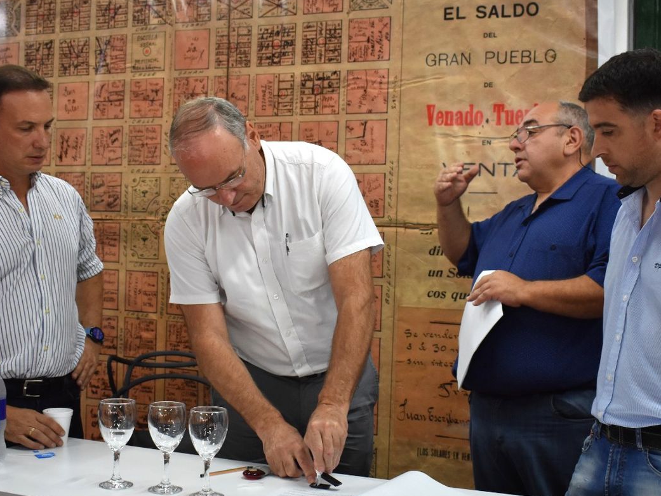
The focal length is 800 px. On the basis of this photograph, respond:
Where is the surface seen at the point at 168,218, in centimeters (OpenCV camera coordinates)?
(-45, -8, 223)

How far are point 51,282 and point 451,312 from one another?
142cm

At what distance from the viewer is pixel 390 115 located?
308 centimetres

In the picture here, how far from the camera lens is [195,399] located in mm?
3420

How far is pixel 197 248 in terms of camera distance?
2231mm

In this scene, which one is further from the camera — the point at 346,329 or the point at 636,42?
the point at 636,42

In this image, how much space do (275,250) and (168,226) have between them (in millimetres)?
310

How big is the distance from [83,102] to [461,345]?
2291mm

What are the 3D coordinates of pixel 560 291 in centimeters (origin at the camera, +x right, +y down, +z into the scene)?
(60, 11, 205)

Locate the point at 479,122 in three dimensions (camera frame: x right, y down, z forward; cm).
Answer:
(55, -46, 294)

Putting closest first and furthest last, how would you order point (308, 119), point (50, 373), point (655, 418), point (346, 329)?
point (655, 418), point (346, 329), point (50, 373), point (308, 119)

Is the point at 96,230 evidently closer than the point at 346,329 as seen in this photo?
No

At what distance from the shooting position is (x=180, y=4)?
11.4ft

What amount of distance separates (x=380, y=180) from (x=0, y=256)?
140cm

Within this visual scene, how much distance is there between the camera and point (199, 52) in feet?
11.2

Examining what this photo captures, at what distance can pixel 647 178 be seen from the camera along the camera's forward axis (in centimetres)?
176

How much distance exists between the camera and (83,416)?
3.68 metres

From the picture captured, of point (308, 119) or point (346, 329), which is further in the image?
point (308, 119)

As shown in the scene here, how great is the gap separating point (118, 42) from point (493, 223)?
2008 mm

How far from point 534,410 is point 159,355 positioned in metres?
1.83

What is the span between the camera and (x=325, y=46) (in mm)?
3200

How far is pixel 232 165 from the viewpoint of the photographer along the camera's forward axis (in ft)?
6.67

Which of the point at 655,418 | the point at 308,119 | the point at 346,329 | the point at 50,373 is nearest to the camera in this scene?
the point at 655,418
